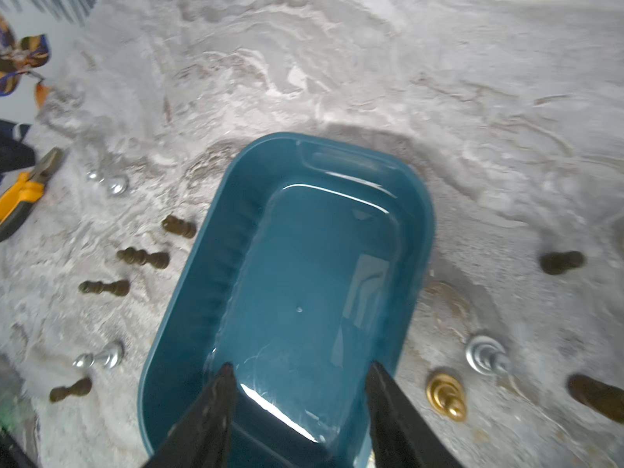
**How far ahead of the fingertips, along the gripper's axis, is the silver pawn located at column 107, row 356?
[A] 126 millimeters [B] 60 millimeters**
A

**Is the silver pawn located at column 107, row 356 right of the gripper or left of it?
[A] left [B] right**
A

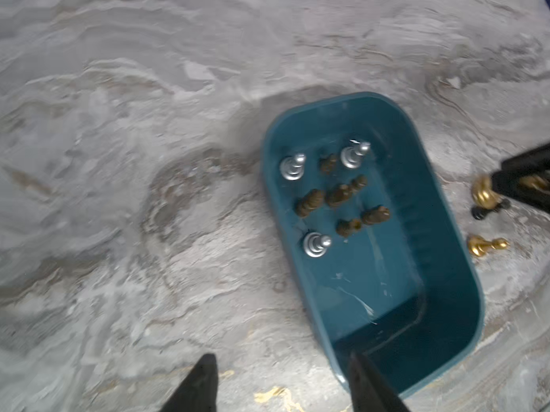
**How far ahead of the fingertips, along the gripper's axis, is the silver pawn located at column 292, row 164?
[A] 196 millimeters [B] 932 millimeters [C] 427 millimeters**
A

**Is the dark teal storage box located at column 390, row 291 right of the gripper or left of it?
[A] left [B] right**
B

